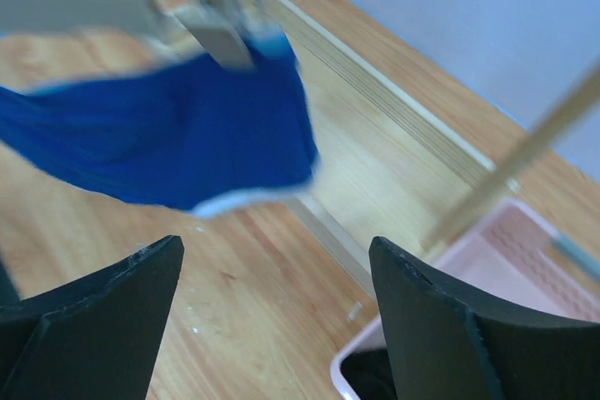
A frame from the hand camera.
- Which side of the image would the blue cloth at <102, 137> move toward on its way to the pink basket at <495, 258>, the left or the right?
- right
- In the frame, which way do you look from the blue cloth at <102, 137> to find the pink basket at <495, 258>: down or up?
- down
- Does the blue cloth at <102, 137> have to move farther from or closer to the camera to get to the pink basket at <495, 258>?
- farther
